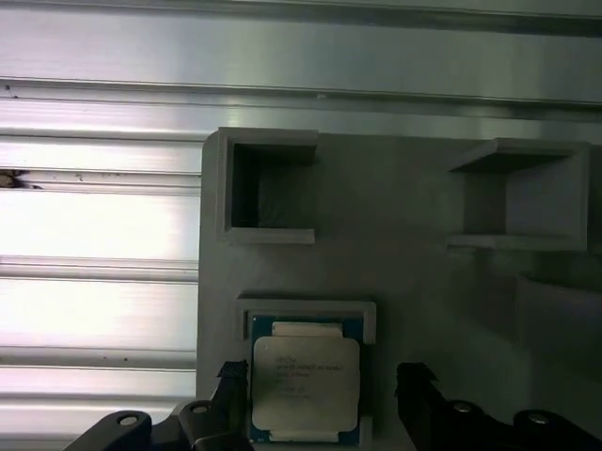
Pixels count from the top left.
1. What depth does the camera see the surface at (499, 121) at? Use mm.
169 millimetres.
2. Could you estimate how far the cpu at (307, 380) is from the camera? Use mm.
147 millimetres.
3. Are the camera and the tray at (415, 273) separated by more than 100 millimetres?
Yes.
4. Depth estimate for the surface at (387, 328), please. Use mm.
163 millimetres.
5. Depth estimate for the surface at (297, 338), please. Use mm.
148 millimetres.
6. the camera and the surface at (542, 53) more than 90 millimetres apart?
Yes.
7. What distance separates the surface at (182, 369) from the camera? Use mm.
168 millimetres.
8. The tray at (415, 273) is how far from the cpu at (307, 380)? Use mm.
64 millimetres.
